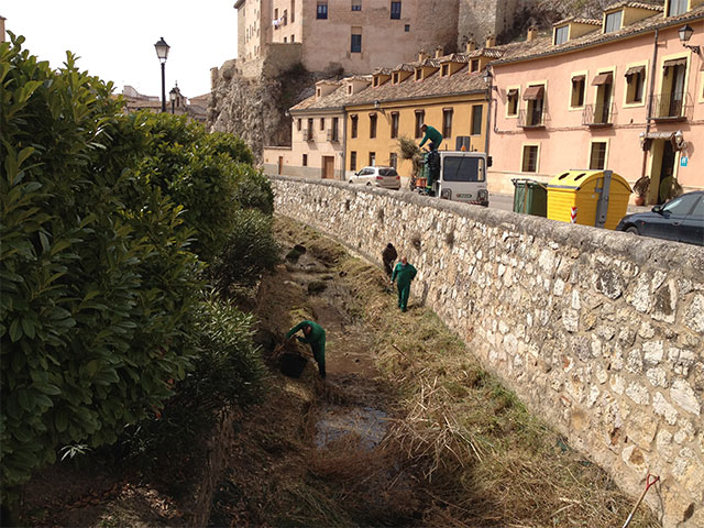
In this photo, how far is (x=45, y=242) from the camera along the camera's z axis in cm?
277

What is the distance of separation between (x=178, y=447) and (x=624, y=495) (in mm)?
3913

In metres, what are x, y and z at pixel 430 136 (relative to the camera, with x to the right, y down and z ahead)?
(2.05, -3.31, 15.20)

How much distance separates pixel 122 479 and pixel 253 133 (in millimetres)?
54045

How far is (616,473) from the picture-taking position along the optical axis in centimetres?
530

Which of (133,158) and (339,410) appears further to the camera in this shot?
(339,410)

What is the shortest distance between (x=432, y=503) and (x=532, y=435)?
1402mm

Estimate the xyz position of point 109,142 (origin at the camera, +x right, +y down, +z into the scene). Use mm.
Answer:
(-1530, -767, 3682)

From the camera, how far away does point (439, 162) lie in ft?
57.6

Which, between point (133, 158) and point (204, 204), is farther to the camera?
point (204, 204)

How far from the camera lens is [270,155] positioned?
52.3m

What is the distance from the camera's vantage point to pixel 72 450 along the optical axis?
4008 mm

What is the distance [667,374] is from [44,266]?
4.53 meters

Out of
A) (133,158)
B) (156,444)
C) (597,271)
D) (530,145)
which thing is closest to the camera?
(133,158)

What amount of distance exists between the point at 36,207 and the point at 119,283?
0.57 metres

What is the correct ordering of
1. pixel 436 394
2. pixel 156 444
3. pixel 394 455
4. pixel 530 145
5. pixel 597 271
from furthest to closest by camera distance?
pixel 530 145
pixel 436 394
pixel 394 455
pixel 597 271
pixel 156 444

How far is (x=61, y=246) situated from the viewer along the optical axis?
2.83m

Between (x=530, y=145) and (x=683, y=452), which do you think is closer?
(x=683, y=452)

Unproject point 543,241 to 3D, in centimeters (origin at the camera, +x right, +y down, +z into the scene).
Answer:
(232, -27, 706)

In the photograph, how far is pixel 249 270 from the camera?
12969 mm

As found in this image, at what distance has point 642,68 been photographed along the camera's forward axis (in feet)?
75.8

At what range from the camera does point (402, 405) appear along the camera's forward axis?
8.52 meters

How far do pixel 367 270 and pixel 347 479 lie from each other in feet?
31.6
